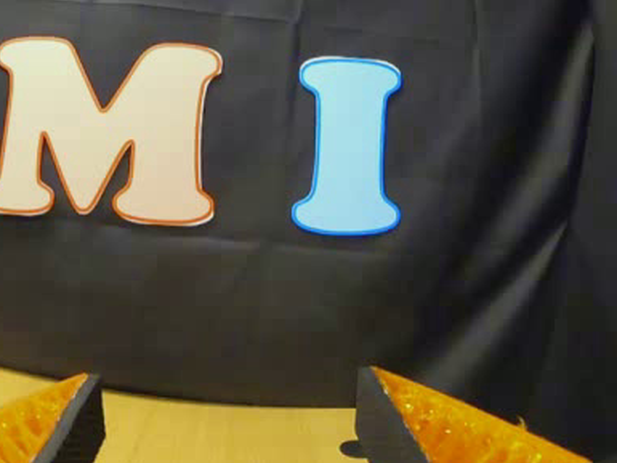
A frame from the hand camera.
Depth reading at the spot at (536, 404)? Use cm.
approximately 86.7 cm
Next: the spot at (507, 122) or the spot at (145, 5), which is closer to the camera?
the spot at (145, 5)
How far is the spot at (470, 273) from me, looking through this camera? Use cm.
approximately 84.4 cm
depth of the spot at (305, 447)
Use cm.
approximately 70.1 cm
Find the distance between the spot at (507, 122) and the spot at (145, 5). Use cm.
approximately 63.0 cm
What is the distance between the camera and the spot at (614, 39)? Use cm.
approximately 76.2 cm
